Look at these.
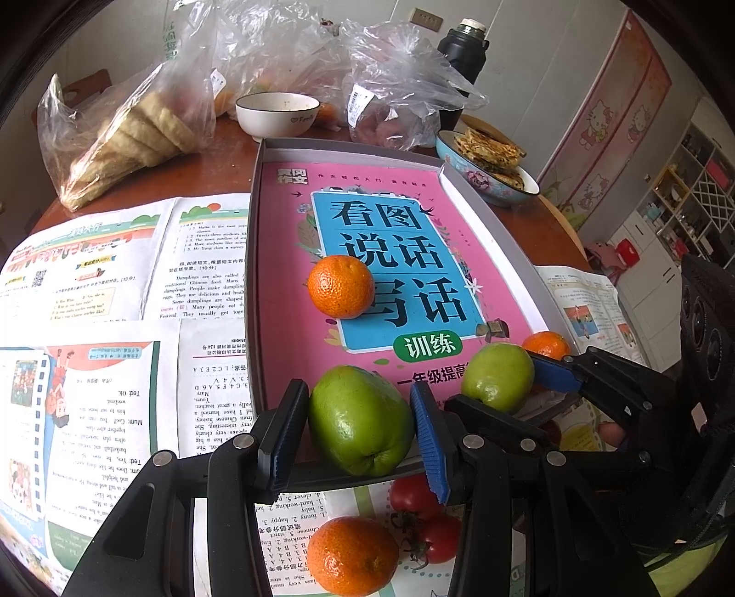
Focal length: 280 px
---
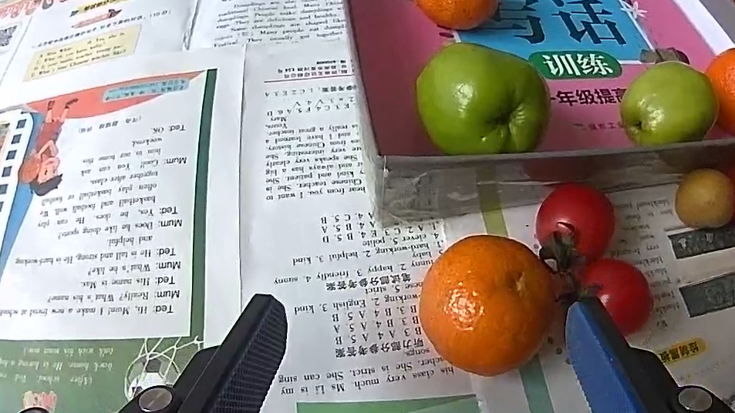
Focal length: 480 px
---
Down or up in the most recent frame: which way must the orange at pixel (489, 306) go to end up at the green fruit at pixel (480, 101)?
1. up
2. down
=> 1. up
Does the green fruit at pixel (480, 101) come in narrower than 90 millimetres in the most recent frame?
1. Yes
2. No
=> 1. Yes
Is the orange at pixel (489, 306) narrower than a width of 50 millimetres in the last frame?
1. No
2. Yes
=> 2. Yes
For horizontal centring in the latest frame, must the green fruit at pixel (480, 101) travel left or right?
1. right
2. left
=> 2. left
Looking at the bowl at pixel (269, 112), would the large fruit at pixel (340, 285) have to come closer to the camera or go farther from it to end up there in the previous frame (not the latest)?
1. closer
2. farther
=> 2. farther
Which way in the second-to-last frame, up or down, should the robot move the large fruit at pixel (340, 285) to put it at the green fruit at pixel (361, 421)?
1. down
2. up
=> 1. down
